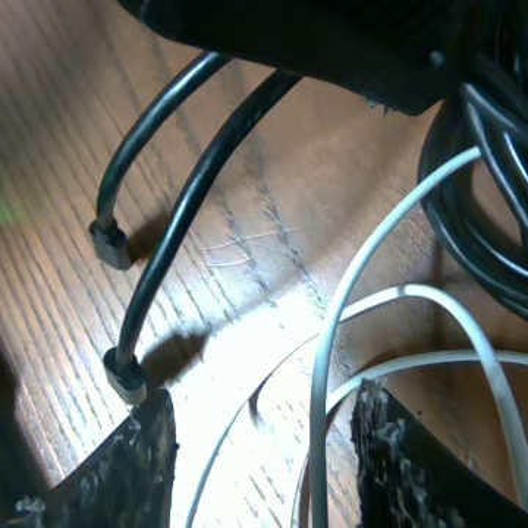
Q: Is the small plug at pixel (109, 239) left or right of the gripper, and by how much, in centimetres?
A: The TCP must translate sideways to align with the small plug at pixel (109, 239), by 4.7 cm to the left.
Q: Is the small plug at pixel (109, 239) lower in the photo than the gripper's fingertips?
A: No.
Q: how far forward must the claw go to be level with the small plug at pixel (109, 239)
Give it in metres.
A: The small plug at pixel (109, 239) lies ahead of the gripper tips, along the gripper axis, by 0.069 m.
